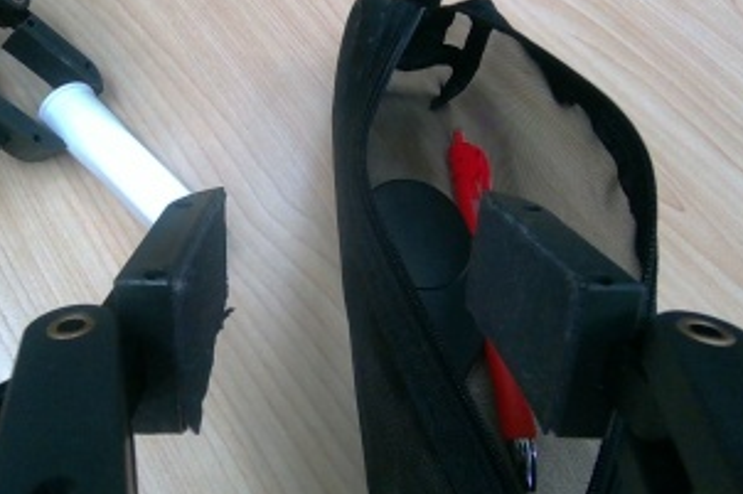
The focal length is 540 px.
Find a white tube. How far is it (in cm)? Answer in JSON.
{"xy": [77, 116], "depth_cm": 21.4}
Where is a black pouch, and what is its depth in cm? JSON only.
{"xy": [444, 72], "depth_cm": 25.6}
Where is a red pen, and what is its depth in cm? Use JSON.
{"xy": [468, 163], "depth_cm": 23.7}
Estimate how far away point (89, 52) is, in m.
0.261
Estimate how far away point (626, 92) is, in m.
0.286
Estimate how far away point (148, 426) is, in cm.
7.7
